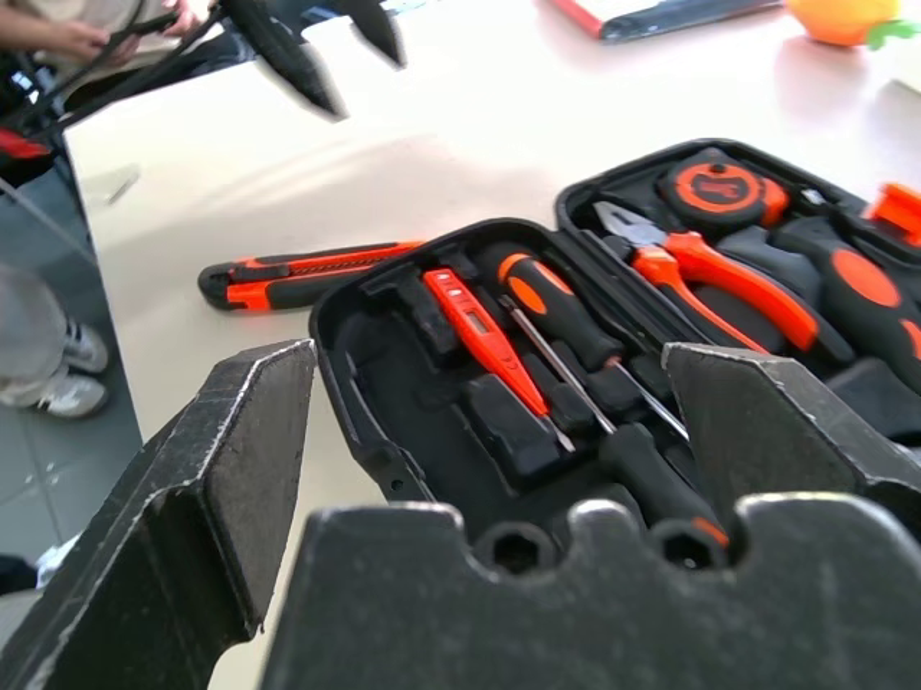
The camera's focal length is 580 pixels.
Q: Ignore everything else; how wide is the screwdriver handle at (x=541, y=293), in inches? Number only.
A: 0.9
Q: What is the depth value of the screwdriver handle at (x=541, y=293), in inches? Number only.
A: 10.6
